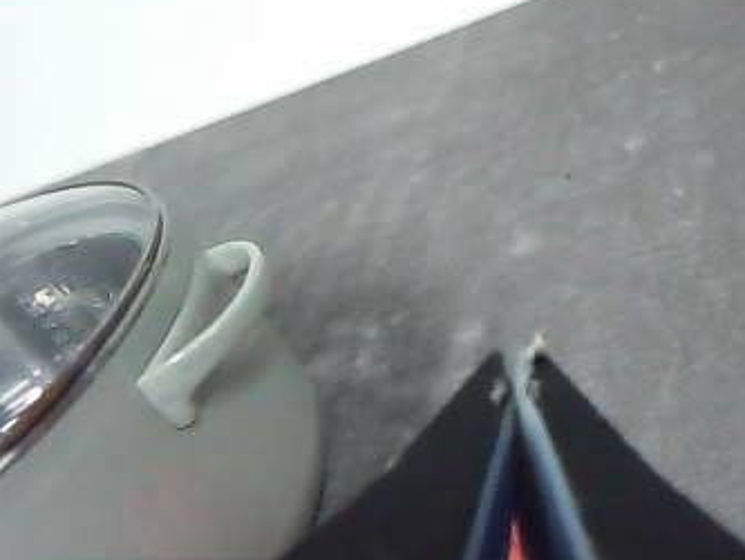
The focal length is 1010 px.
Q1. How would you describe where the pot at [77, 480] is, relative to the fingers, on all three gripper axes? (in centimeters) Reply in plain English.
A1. The arm brings its fingertips to the pot at [77, 480] by translating the gripper 13.5 cm to the left, 12.7 cm down and 14.4 cm forward.

